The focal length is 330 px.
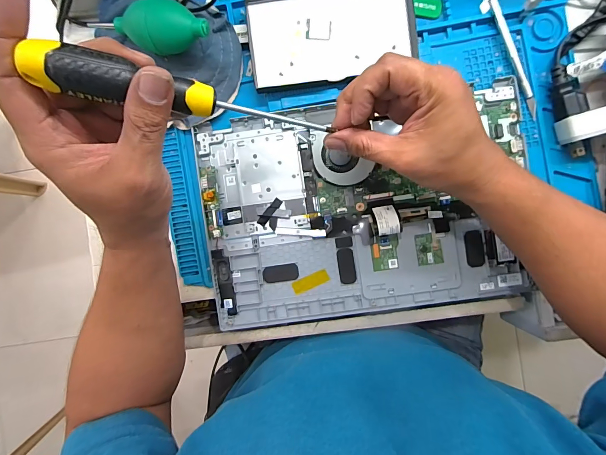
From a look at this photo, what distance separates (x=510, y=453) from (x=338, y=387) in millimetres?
136

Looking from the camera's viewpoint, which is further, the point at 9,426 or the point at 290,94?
the point at 9,426

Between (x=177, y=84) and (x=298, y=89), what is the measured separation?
0.615ft

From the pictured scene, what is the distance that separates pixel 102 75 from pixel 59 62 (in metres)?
0.020

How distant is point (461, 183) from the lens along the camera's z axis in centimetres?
25.9

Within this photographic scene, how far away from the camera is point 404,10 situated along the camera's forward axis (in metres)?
0.353

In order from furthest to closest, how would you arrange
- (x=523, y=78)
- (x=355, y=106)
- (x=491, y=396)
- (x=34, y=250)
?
(x=34, y=250) > (x=523, y=78) > (x=491, y=396) > (x=355, y=106)

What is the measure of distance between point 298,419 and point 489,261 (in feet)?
0.851

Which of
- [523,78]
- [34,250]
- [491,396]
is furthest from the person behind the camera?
[34,250]

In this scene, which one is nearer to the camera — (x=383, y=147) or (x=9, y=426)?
(x=383, y=147)

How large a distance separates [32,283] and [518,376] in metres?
1.791

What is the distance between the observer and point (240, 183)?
1.216ft

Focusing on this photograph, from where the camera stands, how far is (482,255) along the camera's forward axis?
36.3 centimetres

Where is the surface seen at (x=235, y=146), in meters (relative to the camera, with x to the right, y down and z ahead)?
(-0.077, -0.092, 0.368)

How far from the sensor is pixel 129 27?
32.7 cm

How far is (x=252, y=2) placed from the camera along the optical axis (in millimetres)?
350

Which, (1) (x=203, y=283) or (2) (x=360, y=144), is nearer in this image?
(2) (x=360, y=144)

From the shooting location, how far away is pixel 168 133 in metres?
0.371

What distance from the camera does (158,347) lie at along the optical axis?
31.3cm

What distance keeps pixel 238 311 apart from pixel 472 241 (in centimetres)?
27.5

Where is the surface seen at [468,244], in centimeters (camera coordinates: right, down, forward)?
(18.4, 1.9, 36.5)

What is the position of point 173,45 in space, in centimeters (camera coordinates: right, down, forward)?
(-12.9, -18.2, 32.1)

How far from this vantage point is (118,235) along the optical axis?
244mm
